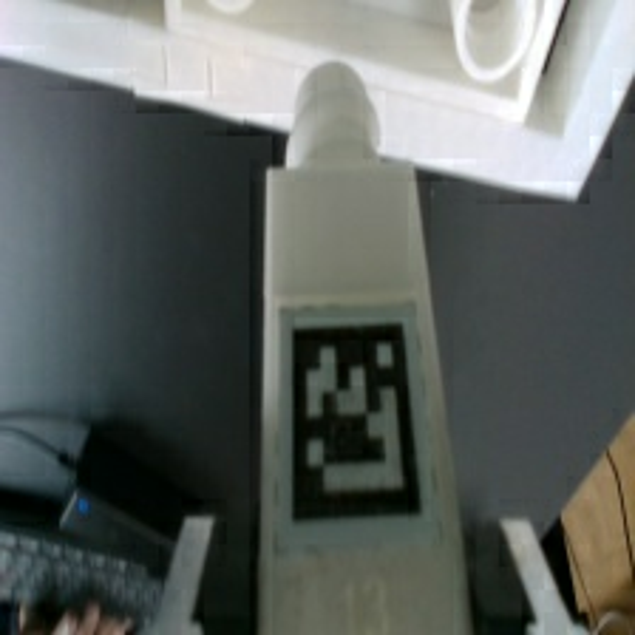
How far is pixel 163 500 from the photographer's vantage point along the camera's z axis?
42.8cm

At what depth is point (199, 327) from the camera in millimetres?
331

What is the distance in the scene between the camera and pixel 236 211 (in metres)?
0.28

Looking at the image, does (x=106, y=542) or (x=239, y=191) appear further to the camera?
(x=106, y=542)

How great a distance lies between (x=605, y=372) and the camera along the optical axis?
13.38 inches

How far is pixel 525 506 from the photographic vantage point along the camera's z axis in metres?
0.43

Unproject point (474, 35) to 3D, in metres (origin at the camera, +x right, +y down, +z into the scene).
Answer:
(0.068, -0.069, 0.200)

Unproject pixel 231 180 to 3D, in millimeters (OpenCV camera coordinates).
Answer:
(-55, -45, 270)

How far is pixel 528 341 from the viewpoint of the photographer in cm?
32.7

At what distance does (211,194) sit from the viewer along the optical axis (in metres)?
0.28

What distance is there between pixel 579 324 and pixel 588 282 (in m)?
0.03

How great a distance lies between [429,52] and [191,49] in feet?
0.36

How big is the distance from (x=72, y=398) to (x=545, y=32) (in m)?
0.37

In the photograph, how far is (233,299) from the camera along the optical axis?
31.6cm

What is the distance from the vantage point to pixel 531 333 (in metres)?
0.32

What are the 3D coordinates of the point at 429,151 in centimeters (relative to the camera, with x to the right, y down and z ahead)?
(5.2, -4.4, 21.8)

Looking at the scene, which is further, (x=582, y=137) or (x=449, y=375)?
(x=449, y=375)

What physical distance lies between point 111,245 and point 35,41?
108mm

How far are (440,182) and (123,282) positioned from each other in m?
0.22

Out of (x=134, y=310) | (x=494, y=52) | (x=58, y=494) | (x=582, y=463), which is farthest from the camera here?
(x=58, y=494)

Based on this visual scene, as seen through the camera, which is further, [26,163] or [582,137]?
[26,163]

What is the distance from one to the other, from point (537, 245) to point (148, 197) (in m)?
0.24

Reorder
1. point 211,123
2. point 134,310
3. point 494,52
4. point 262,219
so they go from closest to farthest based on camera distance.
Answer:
point 494,52 → point 211,123 → point 262,219 → point 134,310
